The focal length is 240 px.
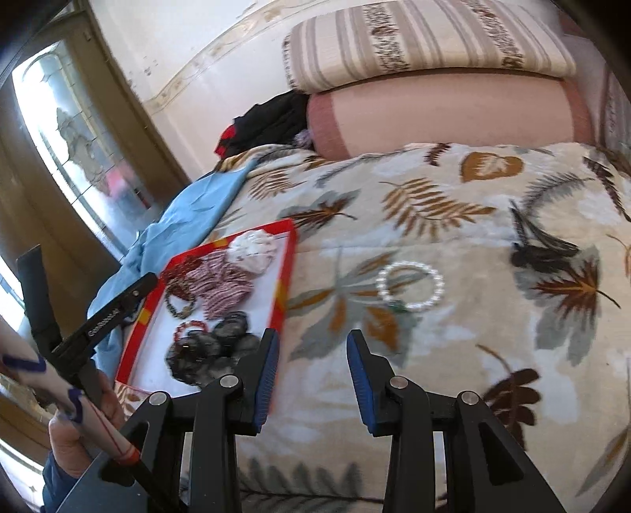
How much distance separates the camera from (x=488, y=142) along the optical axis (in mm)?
373

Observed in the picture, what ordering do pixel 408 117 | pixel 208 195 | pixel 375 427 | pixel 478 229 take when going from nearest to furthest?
1. pixel 375 427
2. pixel 478 229
3. pixel 408 117
4. pixel 208 195

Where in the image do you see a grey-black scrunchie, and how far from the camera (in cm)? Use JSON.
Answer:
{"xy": [209, 347], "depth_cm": 20.2}

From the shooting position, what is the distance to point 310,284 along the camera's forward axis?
0.282 metres

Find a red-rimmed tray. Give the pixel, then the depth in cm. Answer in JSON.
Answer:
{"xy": [290, 264], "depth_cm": 30.5}

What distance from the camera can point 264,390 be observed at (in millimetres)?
81

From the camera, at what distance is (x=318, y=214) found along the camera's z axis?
15.09 inches

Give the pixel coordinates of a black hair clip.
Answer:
[540, 253]

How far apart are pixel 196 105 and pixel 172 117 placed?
0.213m

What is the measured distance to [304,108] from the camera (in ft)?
1.977

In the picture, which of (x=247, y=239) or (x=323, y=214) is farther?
(x=323, y=214)

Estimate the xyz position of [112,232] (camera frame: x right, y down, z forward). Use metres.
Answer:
(-0.901, -0.183, 0.813)

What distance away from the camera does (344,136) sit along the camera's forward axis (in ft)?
1.726

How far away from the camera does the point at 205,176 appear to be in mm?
738

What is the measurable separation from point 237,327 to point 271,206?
312mm

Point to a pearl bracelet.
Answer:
(410, 286)

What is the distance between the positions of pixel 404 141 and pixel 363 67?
0.197m

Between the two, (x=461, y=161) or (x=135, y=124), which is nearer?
(x=461, y=161)

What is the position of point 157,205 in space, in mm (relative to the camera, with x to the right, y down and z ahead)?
(-781, -340, 1015)

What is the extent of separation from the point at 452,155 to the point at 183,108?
1194mm

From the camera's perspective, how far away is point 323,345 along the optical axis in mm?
221
